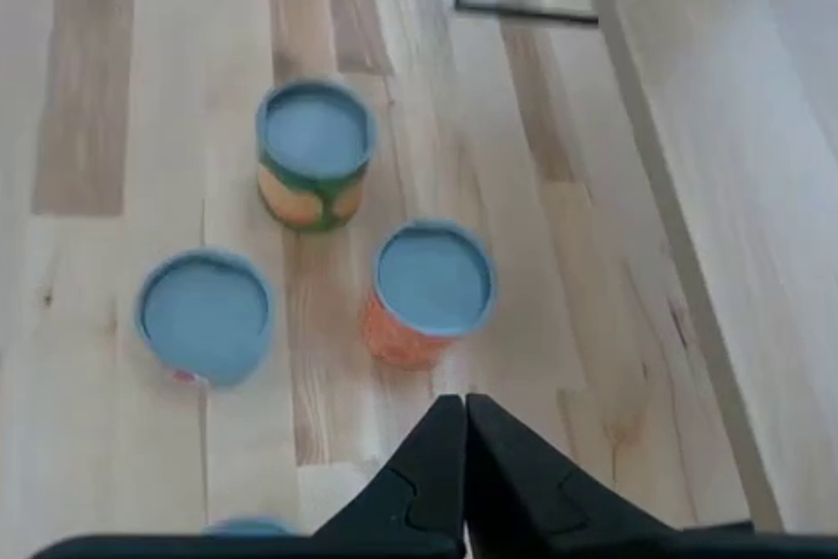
Fingertips to the salmon can at x=428, y=304, what's the distance? Use millimeters. Just the number.
Answer:
184
